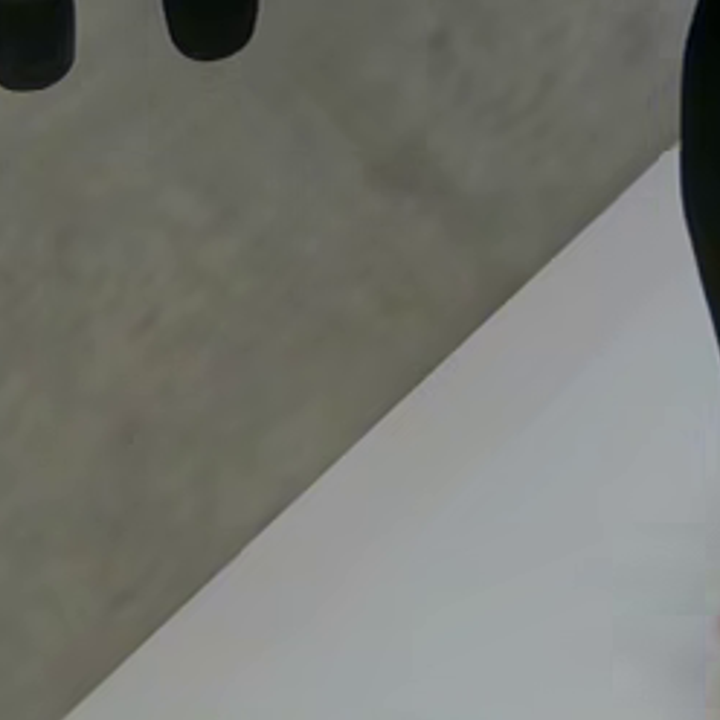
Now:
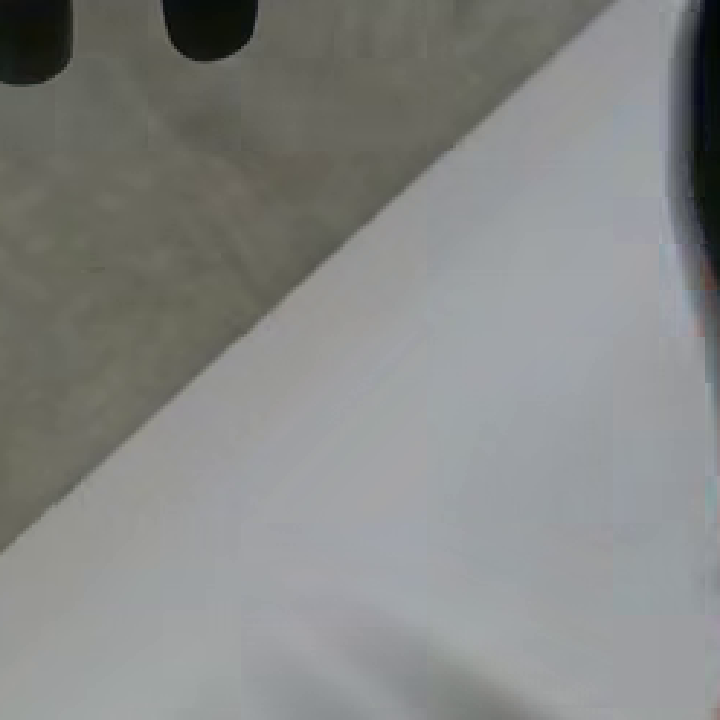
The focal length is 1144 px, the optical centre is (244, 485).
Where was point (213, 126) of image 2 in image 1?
[405, 170]
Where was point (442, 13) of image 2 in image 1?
[623, 53]
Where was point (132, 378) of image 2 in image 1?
[330, 413]
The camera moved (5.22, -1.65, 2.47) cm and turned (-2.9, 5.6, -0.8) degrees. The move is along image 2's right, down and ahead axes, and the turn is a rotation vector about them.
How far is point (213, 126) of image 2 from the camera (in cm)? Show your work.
In image 1: (405, 170)
Lens distortion: small
Without the rotation = (405, 170) rotated by (2.9, -5.6, 0.8) degrees = (299, 111)
Disparity in x = 299 - 213 = 86 px
Pixels from centre = 299 - 244 = 55 px
Depth = (focal length * move right - pixels from centre * move ahead) / disparity = (1144 * 5.22 - 55 * 2.47) / 86 = (5971.68 - 135.85) / 86 = 5835.83 / 86 = 67.9 cm
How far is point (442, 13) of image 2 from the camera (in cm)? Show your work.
In image 1: (623, 53)
Lens distortion: small
Without the rotation = (623, 53) rotated by (2.9, -5.6, 0.8) degrees = (515, 3)
Disparity in x = 515 - 442 = 73 px
Pixels from centre = 515 - 244 = 271 px
Depth = (focal length * move right - pixels from centre * move ahead) / disparity = (1144 * 5.22 - 271 * 2.47) / 73 = (5971.68 - 669.37) / 73 = 5302.31 / 73 = 72.6 cm
